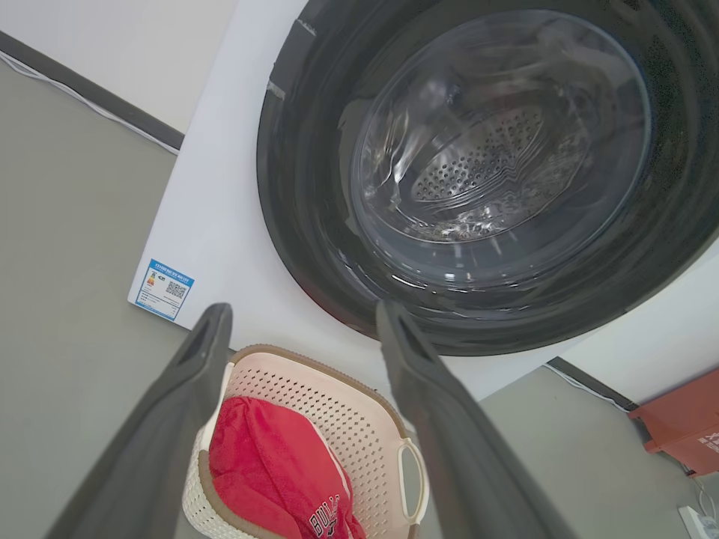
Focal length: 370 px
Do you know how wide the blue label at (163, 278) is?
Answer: It measures about 0.072 m.
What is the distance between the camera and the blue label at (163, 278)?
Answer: Approximately 0.562 m.
